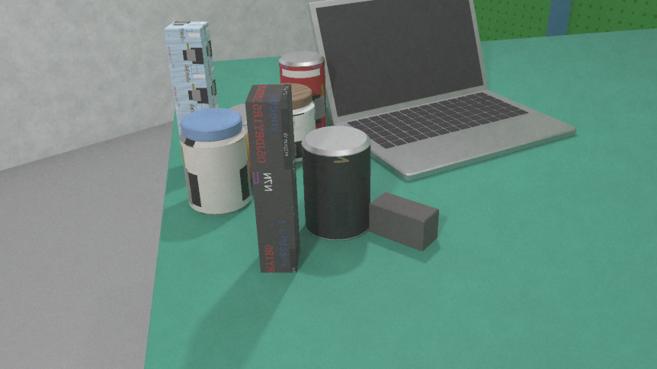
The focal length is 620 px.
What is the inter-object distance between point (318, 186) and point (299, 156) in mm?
202

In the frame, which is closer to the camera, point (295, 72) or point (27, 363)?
point (295, 72)

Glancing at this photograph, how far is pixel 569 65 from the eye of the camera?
1.224 meters

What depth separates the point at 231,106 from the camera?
1.069 meters

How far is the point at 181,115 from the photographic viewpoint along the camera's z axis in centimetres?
80.0

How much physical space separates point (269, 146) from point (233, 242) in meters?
0.164

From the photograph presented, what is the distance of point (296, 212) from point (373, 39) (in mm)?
438

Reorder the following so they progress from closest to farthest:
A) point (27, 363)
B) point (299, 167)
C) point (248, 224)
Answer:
point (248, 224) < point (299, 167) < point (27, 363)

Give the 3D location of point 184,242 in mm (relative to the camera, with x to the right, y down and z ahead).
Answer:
(-161, 64, 692)

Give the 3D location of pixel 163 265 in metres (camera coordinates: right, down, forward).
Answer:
(-0.173, 0.085, 0.654)

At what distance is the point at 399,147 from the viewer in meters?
0.873

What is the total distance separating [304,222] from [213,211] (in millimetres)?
108

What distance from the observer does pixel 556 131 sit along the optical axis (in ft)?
2.983

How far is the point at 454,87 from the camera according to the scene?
104.5 centimetres

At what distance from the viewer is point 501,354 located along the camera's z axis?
52.7 cm

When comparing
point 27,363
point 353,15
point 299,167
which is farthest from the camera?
point 27,363

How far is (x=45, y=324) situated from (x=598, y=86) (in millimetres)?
1640

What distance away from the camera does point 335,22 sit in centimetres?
95.0

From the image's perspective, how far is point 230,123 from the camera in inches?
27.64

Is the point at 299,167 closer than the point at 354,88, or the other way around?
the point at 299,167

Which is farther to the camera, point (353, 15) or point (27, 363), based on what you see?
point (27, 363)

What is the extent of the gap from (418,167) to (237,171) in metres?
0.242

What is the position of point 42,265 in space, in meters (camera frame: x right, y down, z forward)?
(-0.985, 0.278, 2.140)
